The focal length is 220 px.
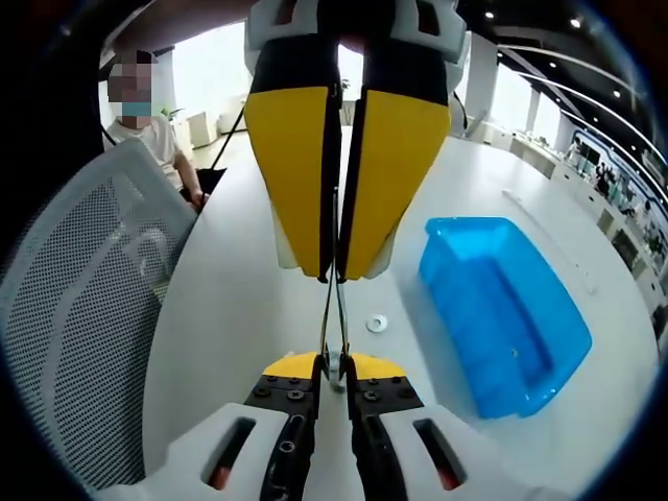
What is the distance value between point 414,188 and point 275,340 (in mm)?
142

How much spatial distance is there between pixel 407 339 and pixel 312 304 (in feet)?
0.26

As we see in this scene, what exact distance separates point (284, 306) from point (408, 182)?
148mm

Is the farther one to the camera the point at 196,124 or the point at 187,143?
the point at 196,124

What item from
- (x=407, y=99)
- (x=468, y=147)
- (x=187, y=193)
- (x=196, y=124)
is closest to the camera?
(x=407, y=99)

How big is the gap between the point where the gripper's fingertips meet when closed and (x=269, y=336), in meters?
0.06

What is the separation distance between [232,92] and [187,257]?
14.517 feet

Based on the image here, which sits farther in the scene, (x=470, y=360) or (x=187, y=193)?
(x=187, y=193)

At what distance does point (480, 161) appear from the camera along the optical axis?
1.669 ft

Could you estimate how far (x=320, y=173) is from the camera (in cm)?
4.6

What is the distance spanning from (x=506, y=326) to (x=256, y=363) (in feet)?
0.69

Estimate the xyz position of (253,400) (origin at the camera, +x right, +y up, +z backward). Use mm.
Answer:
(-29, -51, -61)

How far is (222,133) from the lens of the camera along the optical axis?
3.56m

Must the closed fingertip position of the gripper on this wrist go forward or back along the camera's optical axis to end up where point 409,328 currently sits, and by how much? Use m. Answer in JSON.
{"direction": "forward", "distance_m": 0.032}

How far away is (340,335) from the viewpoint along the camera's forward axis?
153 millimetres

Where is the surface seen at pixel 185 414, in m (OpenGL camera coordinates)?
(-0.105, -0.111, -0.095)

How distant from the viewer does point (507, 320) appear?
0.15 metres

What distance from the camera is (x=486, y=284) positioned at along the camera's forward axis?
0.607 ft

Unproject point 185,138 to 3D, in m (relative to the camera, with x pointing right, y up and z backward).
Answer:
(-2.226, 1.724, -2.344)

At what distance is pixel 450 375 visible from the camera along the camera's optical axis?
127 mm

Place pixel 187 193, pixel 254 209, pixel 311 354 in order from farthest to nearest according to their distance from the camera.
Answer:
pixel 187 193 > pixel 254 209 > pixel 311 354

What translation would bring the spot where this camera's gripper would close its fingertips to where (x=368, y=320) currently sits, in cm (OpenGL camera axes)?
(2.1, 1.2, -3.7)

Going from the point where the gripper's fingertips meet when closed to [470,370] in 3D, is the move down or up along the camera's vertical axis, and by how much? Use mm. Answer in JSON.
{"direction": "down", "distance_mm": 19}

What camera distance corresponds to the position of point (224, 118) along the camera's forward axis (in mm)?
3273

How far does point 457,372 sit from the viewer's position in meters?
0.13

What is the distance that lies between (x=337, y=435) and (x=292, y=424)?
7.5 centimetres
